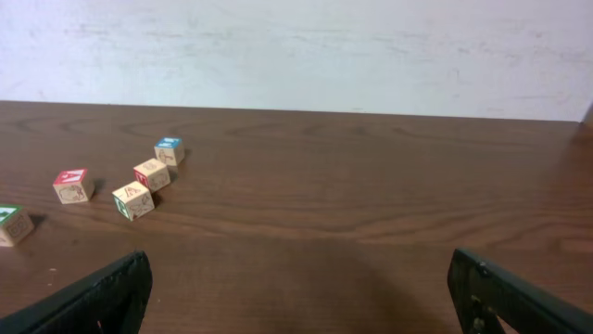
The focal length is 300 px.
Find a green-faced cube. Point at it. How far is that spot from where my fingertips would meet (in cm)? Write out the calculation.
Where the fingertips would meet: at (293, 276), depth ≈ 9.5 cm
Green-faced cube: at (17, 226), depth ≈ 30.8 cm
Forward = object depth − fingertip depth = 30.8 − 9.5 = 21.3 cm
Right of the fingertips ≈ -28.6 cm
Down from the fingertips ≈ 2.8 cm
Distance = √(forward² + right² + down²) = √(21.3² + (-28.6)² + 2.8²) = 35.8 cm
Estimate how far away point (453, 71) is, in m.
0.550
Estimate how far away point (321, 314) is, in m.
0.258
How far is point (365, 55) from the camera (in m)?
0.537
